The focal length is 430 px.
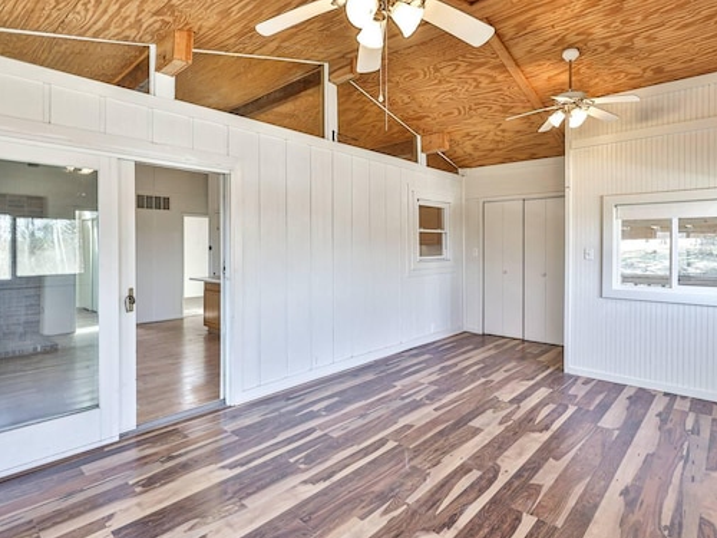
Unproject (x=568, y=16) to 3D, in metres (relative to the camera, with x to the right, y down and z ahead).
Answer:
(1.72, -2.07, 3.43)

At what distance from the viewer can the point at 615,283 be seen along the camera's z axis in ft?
14.8

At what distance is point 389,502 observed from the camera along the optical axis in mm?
2406

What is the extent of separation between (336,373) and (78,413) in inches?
94.8

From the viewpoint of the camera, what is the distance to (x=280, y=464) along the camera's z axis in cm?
283

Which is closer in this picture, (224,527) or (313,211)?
(224,527)

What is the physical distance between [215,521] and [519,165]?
5.73m

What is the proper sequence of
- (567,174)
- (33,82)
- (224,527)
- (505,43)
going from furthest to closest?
(567,174) > (505,43) > (33,82) > (224,527)

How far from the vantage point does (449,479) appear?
263 cm

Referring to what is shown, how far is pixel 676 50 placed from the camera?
362 cm

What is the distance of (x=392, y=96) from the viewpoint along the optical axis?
17.0 ft

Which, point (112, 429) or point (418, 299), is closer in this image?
point (112, 429)

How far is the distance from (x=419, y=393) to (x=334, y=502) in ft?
6.04

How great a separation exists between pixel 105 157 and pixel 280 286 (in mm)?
1803

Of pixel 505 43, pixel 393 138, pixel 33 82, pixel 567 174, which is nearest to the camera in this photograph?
pixel 33 82

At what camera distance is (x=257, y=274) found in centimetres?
395

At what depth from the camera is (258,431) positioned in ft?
10.9

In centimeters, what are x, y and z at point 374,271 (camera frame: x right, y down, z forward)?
(20, 3, 518)

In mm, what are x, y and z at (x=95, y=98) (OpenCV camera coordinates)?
(-1796, -1168, 2920)

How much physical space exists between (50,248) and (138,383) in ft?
6.32

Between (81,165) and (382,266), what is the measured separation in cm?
328

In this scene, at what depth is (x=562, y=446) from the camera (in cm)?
304
